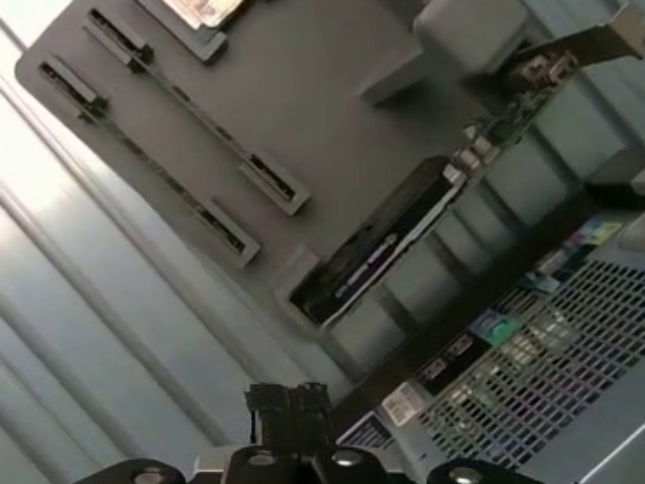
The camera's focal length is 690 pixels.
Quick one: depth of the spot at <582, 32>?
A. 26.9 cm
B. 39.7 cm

A. 26.9 cm

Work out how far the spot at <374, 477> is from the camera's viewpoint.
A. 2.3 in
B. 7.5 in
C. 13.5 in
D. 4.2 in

D. 4.2 in

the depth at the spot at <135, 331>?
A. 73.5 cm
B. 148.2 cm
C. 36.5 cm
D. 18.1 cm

C. 36.5 cm

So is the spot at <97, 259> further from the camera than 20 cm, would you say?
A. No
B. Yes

B. Yes

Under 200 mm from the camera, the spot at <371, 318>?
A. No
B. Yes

A. No

